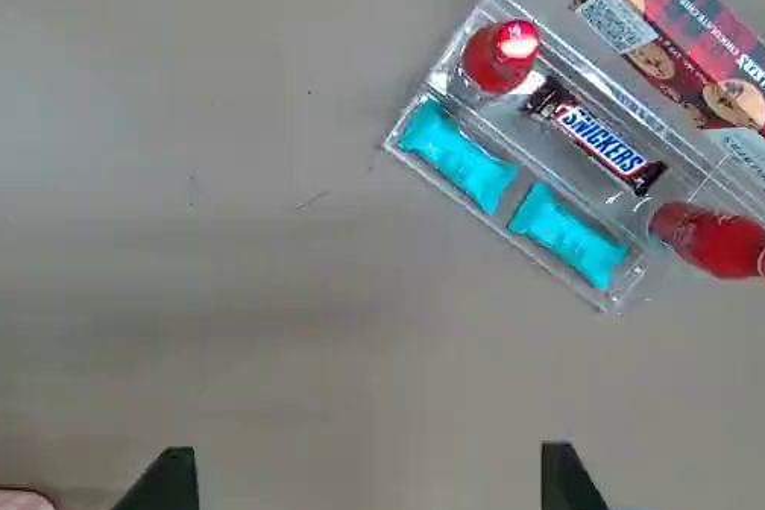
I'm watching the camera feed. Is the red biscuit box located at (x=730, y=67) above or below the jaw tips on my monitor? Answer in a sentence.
The red biscuit box located at (x=730, y=67) appears above the jaw tips in the photo.
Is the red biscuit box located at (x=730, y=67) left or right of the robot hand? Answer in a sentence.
Horizontally, the red biscuit box located at (x=730, y=67) is offset from the gripper to the right.
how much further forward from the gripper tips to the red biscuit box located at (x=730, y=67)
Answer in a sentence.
Looking down the gripper's axis, the fingertips are behind the red biscuit box located at (x=730, y=67) by 0.248 meters.
